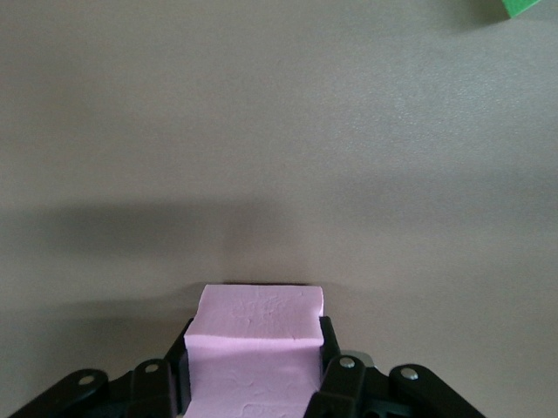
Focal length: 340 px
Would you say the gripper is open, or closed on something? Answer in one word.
Closed
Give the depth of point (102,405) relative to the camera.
4 inches
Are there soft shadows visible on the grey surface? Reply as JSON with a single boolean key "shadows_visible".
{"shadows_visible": true}
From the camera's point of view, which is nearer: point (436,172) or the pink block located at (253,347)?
the pink block located at (253,347)
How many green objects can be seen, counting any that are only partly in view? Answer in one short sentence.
There is one green object, partly visible at the top right corner.
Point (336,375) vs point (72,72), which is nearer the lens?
point (336,375)
